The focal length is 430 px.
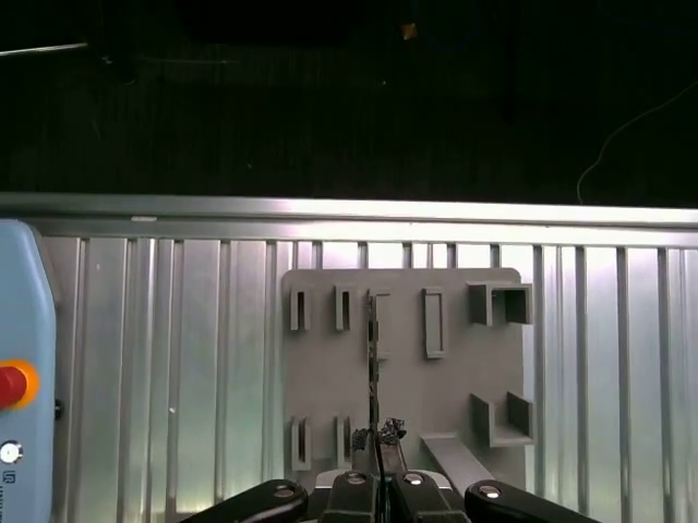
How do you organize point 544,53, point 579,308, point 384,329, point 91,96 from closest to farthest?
1. point 384,329
2. point 579,308
3. point 91,96
4. point 544,53

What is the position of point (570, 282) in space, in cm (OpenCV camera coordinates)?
(20.2, 1.4, 38.9)

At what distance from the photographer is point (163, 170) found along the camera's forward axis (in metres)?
1.156

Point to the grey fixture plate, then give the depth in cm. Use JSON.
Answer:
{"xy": [328, 381], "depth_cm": 36.6}

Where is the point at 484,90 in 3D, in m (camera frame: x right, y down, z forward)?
(0.387, -0.499, 1.214)

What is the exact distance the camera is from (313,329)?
367 mm

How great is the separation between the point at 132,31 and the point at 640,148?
1472 millimetres

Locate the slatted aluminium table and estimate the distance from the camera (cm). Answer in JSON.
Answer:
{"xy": [165, 361], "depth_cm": 36.4}

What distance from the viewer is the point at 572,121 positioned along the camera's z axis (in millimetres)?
1229

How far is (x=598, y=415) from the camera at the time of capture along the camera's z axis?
383mm

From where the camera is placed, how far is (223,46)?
3.855 ft

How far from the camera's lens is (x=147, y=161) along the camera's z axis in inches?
45.45

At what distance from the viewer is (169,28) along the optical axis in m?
1.172

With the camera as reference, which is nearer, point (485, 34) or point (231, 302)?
point (231, 302)

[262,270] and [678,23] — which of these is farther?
[678,23]

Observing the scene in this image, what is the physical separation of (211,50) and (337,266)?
105.8 centimetres

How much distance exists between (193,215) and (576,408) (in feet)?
1.243

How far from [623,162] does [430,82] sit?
1.990ft

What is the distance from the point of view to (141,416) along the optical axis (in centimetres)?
36.1
